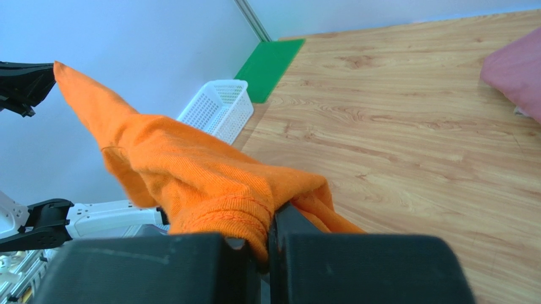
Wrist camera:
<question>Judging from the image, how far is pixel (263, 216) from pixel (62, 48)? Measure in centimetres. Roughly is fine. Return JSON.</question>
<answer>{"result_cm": 88}</answer>
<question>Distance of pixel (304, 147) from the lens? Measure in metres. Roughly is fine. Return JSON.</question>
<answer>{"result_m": 0.73}</answer>
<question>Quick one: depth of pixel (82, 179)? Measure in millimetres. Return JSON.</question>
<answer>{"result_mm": 805}</answer>
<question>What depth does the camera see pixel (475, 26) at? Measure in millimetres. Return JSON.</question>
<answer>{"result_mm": 654}</answer>
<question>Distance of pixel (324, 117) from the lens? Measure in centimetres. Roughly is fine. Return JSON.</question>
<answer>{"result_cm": 75}</answer>
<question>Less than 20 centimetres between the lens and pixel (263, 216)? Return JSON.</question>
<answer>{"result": true}</answer>
